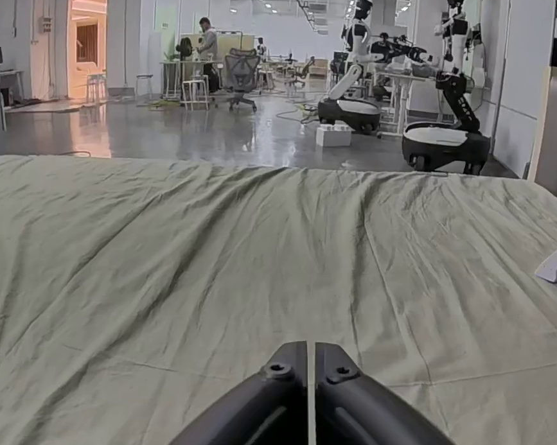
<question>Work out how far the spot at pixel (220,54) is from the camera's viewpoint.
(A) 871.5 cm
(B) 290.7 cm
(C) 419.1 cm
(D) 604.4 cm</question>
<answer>D</answer>
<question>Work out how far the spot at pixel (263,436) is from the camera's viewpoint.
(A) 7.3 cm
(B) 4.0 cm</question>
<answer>A</answer>
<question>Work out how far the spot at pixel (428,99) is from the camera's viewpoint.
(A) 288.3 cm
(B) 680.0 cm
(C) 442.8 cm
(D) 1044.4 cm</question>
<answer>C</answer>
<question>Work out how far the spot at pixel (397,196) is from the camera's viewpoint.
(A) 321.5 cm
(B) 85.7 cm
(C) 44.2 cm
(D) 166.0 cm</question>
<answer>B</answer>
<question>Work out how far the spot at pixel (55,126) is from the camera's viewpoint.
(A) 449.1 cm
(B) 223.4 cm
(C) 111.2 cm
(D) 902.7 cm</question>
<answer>A</answer>
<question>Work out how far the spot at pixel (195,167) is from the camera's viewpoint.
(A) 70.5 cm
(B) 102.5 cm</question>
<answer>B</answer>
